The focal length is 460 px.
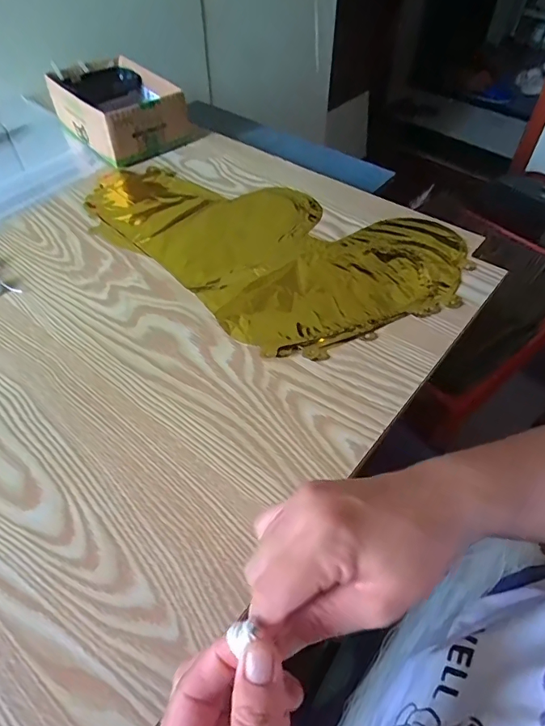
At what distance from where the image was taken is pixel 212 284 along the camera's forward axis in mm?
475

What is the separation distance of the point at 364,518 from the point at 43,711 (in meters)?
0.214

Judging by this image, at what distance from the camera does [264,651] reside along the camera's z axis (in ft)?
0.640

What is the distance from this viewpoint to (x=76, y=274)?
0.498 meters

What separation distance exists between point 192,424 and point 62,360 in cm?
14.5

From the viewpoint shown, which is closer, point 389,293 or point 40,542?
point 40,542

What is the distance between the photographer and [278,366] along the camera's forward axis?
15.93 inches

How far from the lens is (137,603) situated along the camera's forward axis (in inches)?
11.27

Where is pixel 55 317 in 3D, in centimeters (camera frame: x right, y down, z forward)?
(-21.6, -4.5, 45.3)

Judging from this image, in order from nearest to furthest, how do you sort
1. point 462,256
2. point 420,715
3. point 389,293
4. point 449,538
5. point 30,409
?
point 449,538
point 420,715
point 30,409
point 389,293
point 462,256

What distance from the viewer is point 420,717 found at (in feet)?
0.932

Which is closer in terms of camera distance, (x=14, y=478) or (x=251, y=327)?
(x=14, y=478)

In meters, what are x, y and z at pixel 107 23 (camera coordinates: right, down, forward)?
(-0.360, -0.738, 0.992)

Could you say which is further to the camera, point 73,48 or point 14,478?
point 73,48

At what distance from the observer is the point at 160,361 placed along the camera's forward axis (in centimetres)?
41.4

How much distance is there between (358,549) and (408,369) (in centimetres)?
22.6

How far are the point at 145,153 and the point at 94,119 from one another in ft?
0.245

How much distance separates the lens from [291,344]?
1.372 feet

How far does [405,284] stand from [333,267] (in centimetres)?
7.6

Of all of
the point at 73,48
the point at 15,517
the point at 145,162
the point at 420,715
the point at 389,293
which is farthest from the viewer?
the point at 73,48

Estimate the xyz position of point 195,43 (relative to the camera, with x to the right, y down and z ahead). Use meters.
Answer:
(-0.172, -0.711, 1.013)

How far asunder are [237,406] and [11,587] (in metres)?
0.197

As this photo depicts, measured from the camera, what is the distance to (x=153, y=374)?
405mm
